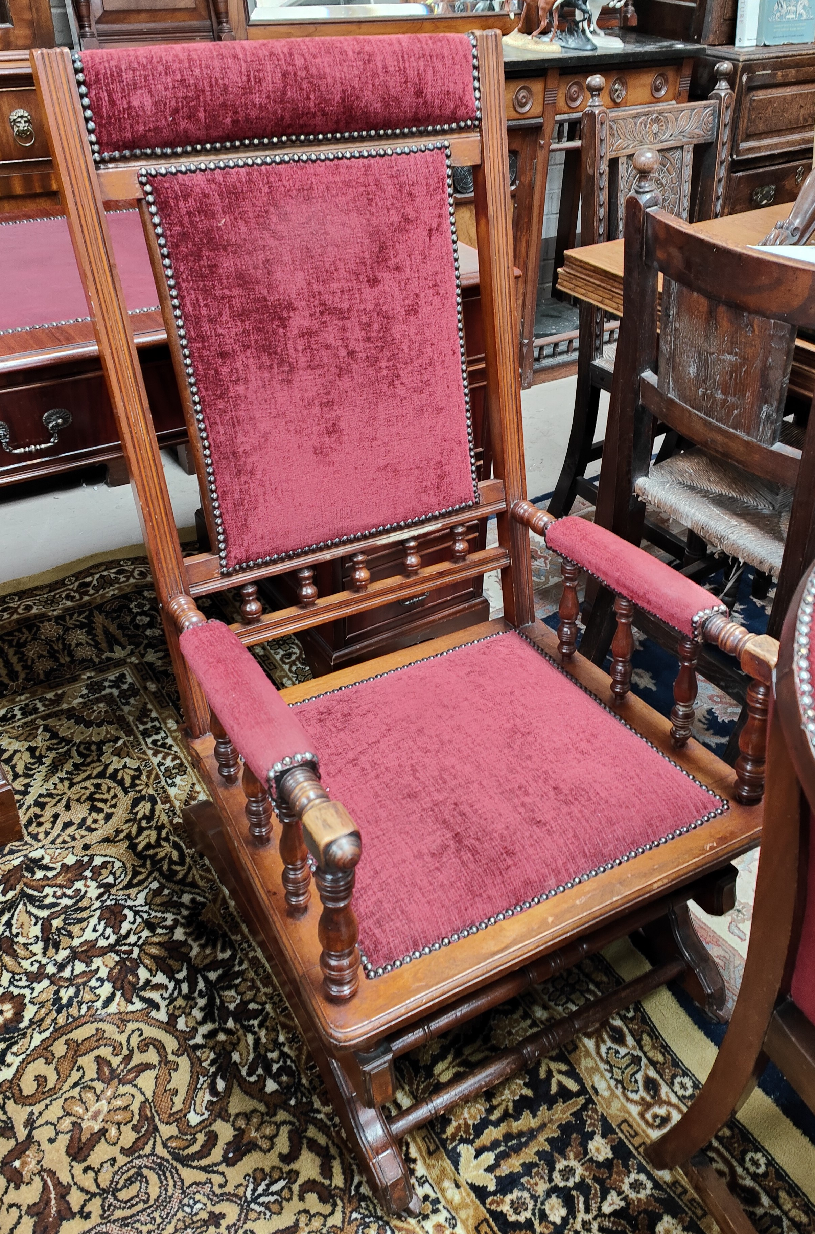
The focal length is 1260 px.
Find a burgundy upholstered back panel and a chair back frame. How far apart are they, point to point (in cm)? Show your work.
Burgundy upholstered back panel: pixel (320, 343), depth ≈ 142.2 cm
Chair back frame: pixel (135, 401), depth ≈ 136.8 cm
Difference in the image plane ≈ 21.1 cm
Depth difference = 142.2 − 136.8 = 5.4 cm
Total distance = √(difference in the image plane² + depth difference²) = √(21.1² + 5.4²) = 21.8 cm
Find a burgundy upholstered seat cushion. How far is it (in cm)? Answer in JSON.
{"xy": [487, 791], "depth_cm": 136.9}
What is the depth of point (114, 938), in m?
1.758
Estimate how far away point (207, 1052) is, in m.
1.598
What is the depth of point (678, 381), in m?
1.711
